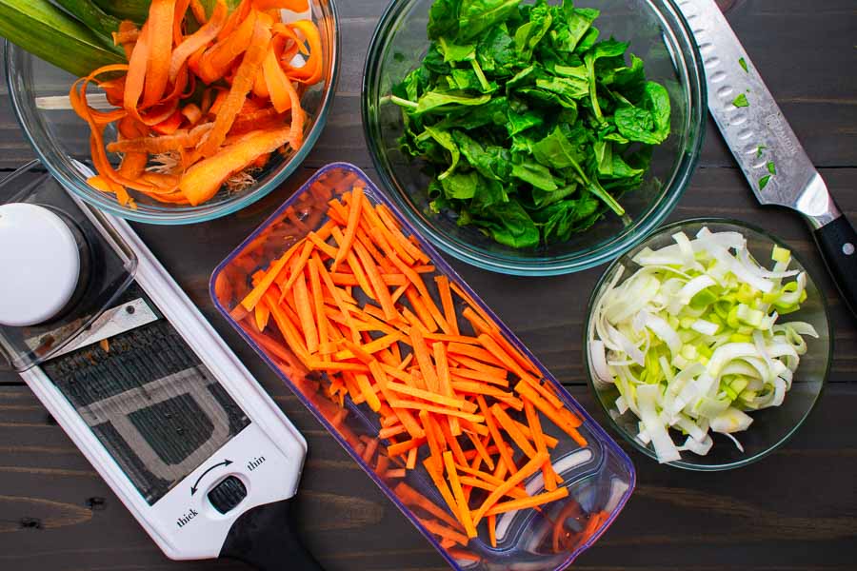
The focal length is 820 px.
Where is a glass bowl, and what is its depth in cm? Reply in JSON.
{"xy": [763, 420], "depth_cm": 45.3}
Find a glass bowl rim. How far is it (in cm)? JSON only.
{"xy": [770, 446], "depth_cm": 43.9}
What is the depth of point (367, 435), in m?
0.465
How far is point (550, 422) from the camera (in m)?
0.459
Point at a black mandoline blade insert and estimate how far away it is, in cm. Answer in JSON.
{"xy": [149, 403], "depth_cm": 44.3}
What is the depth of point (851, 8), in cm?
46.5
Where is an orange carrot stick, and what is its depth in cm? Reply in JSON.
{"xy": [435, 409], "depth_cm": 43.9}
